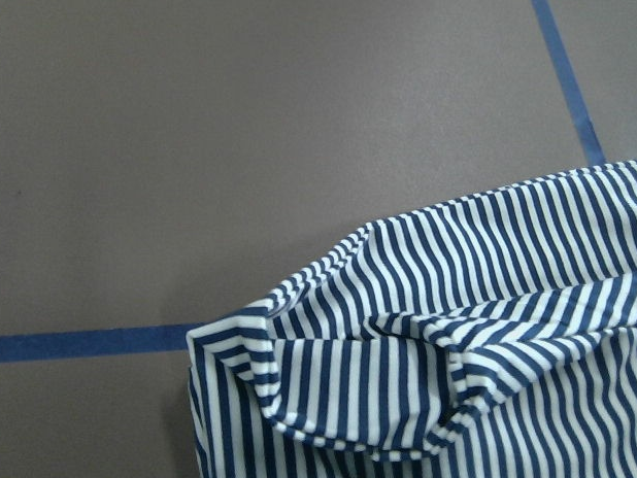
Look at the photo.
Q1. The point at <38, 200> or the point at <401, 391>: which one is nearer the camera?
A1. the point at <401, 391>

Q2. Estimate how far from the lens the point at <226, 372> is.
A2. 15.8 centimeters

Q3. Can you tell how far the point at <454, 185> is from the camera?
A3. 22.0 centimeters

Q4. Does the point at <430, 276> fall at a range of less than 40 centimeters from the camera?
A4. yes

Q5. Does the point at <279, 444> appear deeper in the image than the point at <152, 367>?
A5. no

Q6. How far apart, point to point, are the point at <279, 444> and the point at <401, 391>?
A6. 4.3 centimeters

